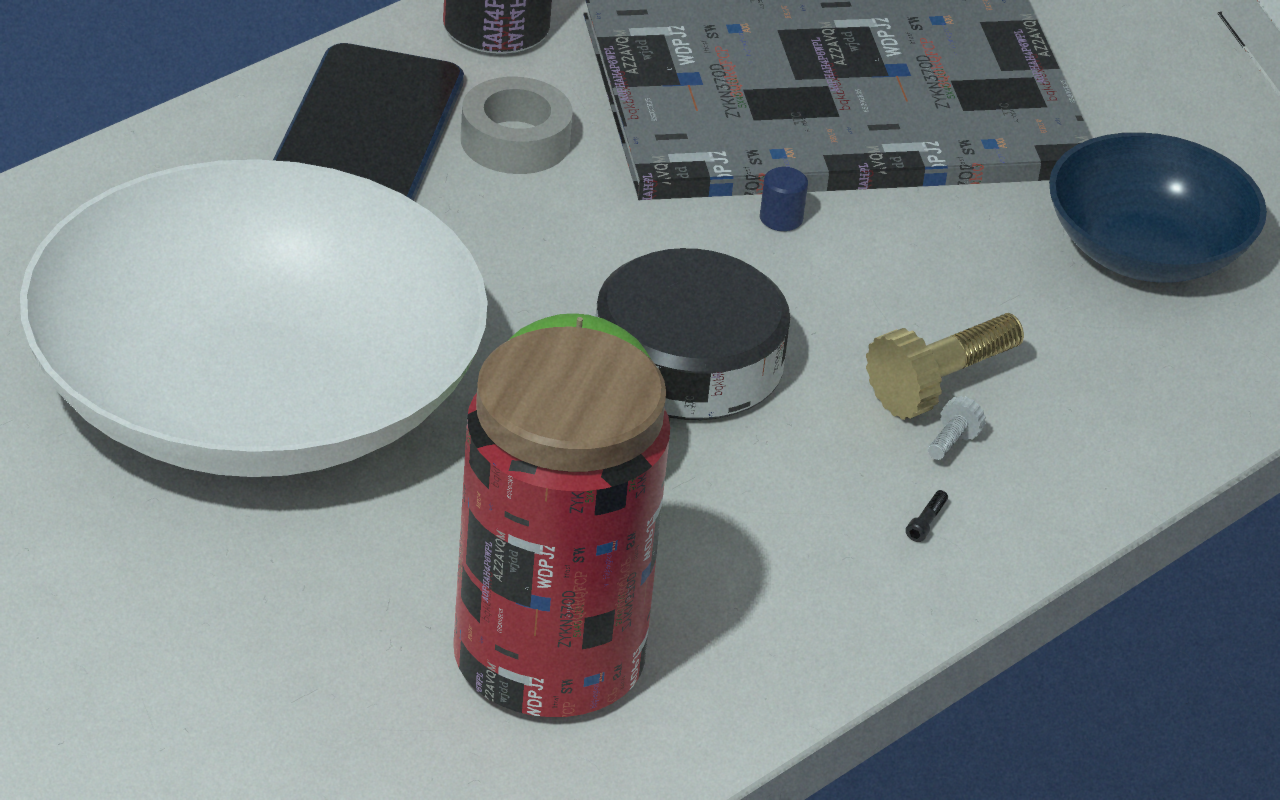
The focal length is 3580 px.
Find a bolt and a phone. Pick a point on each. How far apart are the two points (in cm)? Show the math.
Bolt: pixel (923, 366), depth ≈ 154.7 cm
Phone: pixel (373, 115), depth ≈ 169.7 cm
Difference in the image plane ≈ 27.7 cm
Depth difference = 169.7 - 154.7 = 15.0 cm
Distance = √(difference in the image plane² + depth difference²) = √(27.7² + 15.0²) = 31.5 cm
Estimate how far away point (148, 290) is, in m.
1.58
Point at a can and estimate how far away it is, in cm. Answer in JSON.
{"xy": [702, 327], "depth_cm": 155.2}
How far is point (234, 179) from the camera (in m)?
1.59
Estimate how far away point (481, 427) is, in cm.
134.6
